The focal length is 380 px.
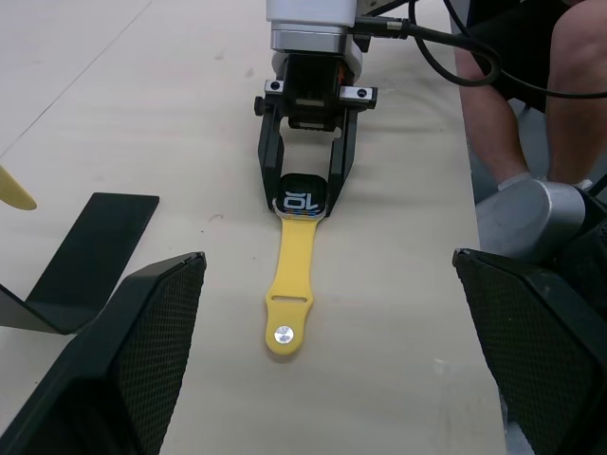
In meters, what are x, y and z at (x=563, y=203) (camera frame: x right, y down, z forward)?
(0.260, -0.023, 0.368)

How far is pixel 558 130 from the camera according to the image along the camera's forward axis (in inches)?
34.89

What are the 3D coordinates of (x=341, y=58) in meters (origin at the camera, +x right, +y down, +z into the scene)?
(0.027, -0.115, 0.254)

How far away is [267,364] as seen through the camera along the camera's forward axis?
0.212 metres

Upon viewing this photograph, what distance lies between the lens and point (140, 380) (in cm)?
6.4

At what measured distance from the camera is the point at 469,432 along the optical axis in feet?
0.595

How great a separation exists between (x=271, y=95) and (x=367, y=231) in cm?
12.0

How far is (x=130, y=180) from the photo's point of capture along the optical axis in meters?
0.331

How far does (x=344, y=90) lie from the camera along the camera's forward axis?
0.264m

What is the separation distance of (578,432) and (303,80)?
243 mm

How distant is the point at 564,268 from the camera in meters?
0.342

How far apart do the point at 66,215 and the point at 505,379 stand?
1.105 feet

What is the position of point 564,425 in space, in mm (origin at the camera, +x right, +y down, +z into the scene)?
(44, 34, 63)

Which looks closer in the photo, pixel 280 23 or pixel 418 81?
pixel 280 23

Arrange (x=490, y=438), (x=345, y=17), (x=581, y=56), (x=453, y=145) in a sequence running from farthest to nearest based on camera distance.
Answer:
(x=581, y=56)
(x=453, y=145)
(x=345, y=17)
(x=490, y=438)

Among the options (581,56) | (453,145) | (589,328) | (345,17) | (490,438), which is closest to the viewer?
(589,328)

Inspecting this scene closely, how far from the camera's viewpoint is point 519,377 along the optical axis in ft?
0.244

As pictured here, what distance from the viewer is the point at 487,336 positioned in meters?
0.088

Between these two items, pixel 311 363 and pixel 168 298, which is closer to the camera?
pixel 168 298

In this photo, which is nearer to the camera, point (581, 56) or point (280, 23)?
point (280, 23)

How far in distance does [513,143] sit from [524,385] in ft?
3.395

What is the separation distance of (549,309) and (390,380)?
0.492 feet
